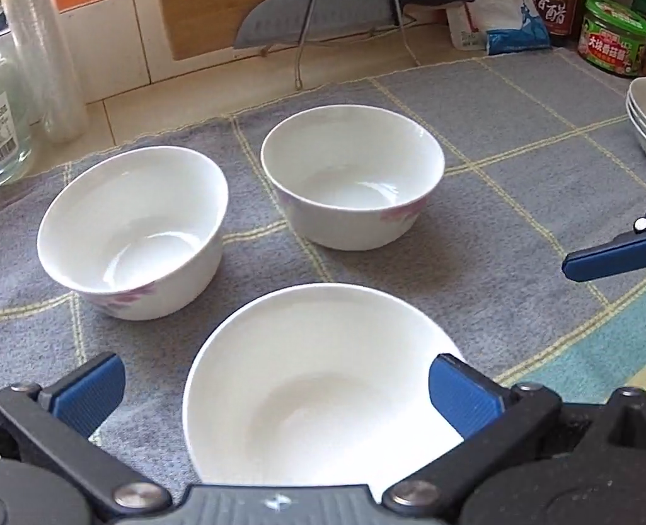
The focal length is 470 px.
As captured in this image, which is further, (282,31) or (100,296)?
(282,31)

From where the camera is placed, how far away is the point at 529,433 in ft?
0.25

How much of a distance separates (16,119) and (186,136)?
154 millimetres

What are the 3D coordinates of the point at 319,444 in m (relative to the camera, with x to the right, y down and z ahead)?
(0.000, 0.081, 0.201)

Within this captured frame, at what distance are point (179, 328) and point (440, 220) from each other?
17.9 cm

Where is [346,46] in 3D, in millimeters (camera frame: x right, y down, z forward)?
(31, -243, 493)

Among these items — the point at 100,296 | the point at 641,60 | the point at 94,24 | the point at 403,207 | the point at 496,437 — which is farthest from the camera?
the point at 641,60

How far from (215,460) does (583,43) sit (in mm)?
640

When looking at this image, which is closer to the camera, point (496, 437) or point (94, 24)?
point (496, 437)

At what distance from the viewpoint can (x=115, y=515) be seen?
52 millimetres

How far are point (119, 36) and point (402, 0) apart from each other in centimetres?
29.1

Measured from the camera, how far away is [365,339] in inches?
8.00

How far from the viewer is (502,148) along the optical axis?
0.36 meters

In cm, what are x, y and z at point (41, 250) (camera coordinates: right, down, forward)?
(-14.5, -0.5, 21.2)

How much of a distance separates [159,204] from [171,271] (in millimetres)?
89

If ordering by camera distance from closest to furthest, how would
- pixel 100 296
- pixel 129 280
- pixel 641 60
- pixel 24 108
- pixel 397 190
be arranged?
pixel 100 296 → pixel 129 280 → pixel 397 190 → pixel 24 108 → pixel 641 60

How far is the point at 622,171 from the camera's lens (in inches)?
13.85

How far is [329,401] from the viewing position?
21.0 cm

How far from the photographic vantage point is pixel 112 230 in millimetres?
265

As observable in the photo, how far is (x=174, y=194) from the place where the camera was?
271 millimetres

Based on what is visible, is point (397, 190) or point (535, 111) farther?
point (535, 111)

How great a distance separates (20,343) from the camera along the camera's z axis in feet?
0.76

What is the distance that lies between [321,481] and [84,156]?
12.47 inches
